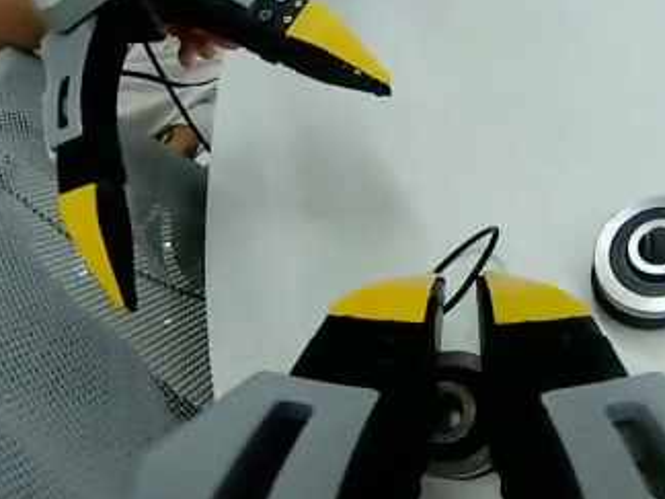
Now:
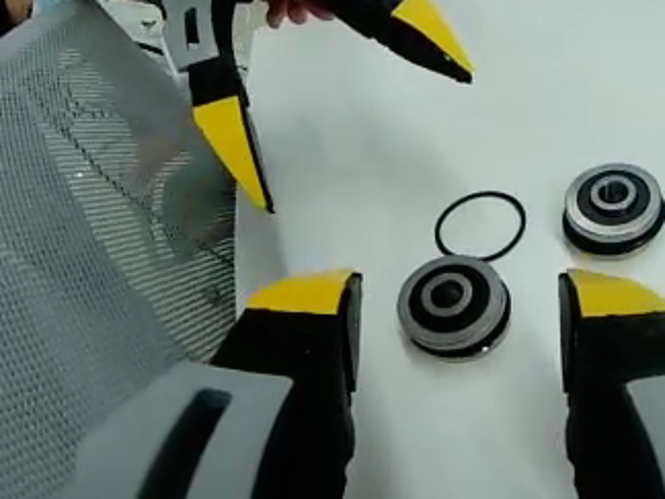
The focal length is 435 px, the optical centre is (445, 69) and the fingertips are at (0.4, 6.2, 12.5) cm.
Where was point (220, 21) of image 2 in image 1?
[96, 87]
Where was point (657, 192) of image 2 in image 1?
out of view
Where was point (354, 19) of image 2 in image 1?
[255, 44]
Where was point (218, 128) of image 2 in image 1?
[77, 220]
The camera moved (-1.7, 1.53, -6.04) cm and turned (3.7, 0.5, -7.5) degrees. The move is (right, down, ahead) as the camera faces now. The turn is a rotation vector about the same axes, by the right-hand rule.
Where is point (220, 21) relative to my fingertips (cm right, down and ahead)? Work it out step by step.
Match in image 1: (96, 87)
Lens distortion: too large to triangulate
Depth by eye ≈ 18.3 cm
Right of the camera ≈ -10.5 cm
Down from the camera ≈ -2.3 cm
From the fingertips = (right, down, depth) − fingertips = (-10.5, -2.3, 18.3) − (0.4, 6.2, 12.5) = (-10.9, -8.5, 5.8) cm
Between the fingers? no
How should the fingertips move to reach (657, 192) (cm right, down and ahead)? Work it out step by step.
Match in image 1: out of view, so can't triangulate
Depth by eye ≈ 16.2 cm
Right of the camera ≈ 8.9 cm
Down from the camera ≈ 5.1 cm
From the fingertips = (right, down, depth) − fingertips = (8.9, 5.1, 16.2) − (0.4, 6.2, 12.5) = (8.5, -1.1, 3.7) cm
Between the fingers? no
